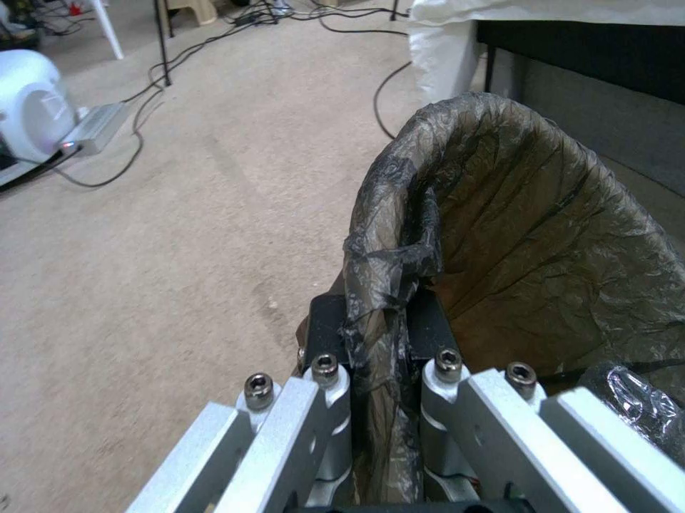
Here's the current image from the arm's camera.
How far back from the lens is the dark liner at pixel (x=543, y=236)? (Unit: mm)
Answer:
195 millimeters
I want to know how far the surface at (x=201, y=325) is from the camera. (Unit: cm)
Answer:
72.2 centimeters
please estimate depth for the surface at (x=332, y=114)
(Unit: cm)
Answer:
118.9 centimeters
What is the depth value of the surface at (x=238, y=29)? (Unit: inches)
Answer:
73.3 inches
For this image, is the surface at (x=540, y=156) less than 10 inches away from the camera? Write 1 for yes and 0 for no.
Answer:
1
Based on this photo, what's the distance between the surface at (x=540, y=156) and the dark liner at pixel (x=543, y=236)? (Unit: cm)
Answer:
3.7 centimeters
